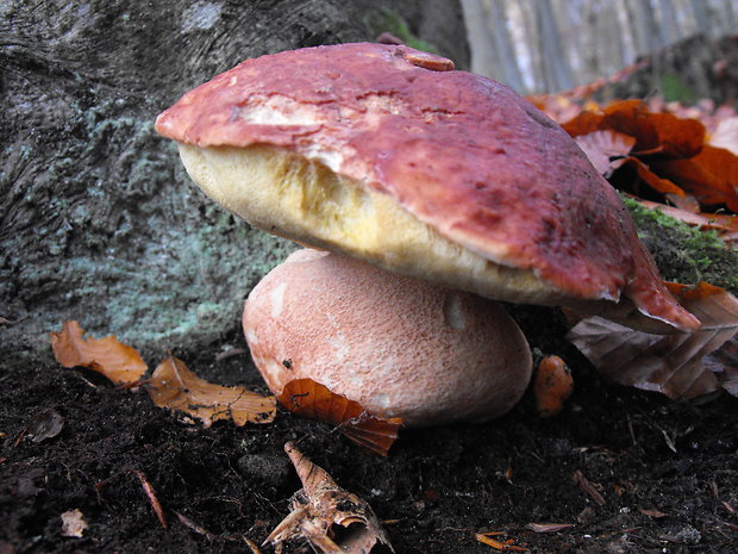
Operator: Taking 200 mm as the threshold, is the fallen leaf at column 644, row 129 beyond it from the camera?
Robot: yes
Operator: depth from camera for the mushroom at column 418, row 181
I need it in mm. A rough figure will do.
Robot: approx. 155 mm
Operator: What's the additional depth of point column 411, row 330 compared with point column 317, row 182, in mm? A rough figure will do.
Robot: approx. 45 mm
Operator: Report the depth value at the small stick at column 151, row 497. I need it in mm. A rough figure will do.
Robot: approx. 178 mm
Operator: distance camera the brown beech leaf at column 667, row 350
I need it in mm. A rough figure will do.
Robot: approx. 242 mm
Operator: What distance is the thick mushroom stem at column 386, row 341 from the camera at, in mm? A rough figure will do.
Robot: approx. 211 mm
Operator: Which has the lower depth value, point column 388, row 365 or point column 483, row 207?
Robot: point column 483, row 207
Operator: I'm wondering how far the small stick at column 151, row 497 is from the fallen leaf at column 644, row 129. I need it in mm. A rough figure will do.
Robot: approx. 259 mm
